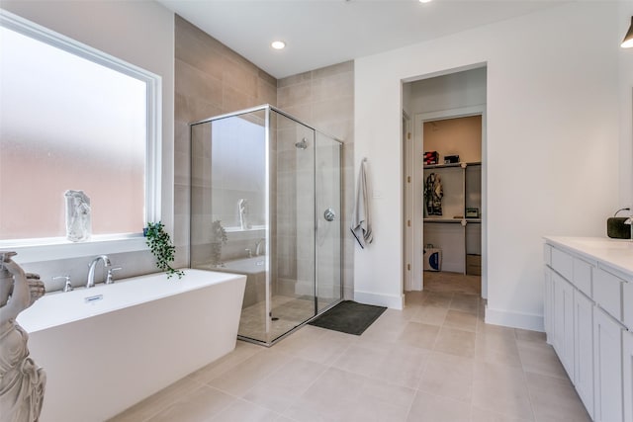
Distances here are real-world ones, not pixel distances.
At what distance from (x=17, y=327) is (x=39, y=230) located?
1.30 m

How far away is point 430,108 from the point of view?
401 cm

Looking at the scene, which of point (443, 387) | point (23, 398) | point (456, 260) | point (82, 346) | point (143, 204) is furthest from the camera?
point (456, 260)

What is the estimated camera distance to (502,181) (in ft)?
9.36

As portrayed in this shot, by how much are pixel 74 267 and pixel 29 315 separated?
1.43 feet

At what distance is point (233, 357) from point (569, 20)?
4020 mm

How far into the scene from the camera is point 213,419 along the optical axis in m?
1.59

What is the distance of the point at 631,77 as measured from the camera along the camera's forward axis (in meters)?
2.27

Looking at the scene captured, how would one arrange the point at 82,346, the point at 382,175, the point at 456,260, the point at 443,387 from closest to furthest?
the point at 82,346 < the point at 443,387 < the point at 382,175 < the point at 456,260

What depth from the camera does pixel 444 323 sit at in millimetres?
2902

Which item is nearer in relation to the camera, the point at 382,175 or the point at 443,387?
the point at 443,387

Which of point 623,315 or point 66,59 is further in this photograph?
point 66,59

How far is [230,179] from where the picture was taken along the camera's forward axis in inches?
114

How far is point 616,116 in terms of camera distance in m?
2.48

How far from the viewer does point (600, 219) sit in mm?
2521

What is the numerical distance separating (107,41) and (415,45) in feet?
9.50

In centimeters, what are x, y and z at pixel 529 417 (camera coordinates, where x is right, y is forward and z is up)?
(114, 159, -111)

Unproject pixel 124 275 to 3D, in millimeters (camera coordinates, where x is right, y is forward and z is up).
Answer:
(-1523, 2348, -509)

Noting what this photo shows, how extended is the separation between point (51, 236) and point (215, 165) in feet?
4.43

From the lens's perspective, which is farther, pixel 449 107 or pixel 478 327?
pixel 449 107

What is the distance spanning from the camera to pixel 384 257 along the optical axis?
343 cm

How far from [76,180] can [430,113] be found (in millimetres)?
3941

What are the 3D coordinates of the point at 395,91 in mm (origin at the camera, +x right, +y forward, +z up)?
(893, 3365, 1359)
